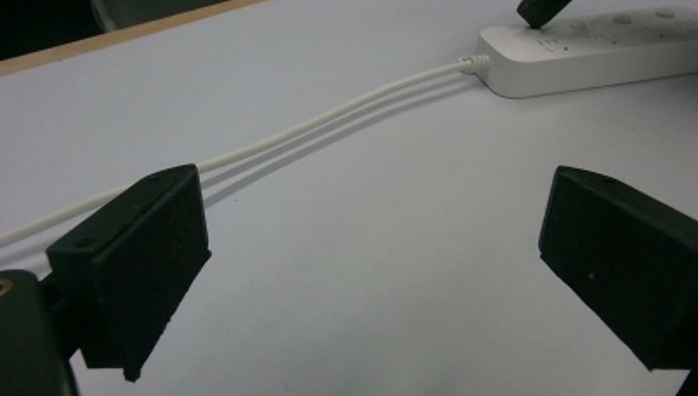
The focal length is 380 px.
Q1. I'm trying to tell which is farther from the camera, the spot at <433, 190> or the spot at <221, 316>.
A1. the spot at <433, 190>

Q2. I'm trying to tell which is farther from the camera, the spot at <414, 40> or the spot at <648, 181>.
A2. the spot at <414, 40>

Q3. I'm trying to tell which is farther from the camera, the spot at <341, 113> or the spot at <2, 13>.
A3. the spot at <2, 13>

Q4. Give the depth of the spot at <382, 216> relative to the camera.
A4. ~22 centimeters

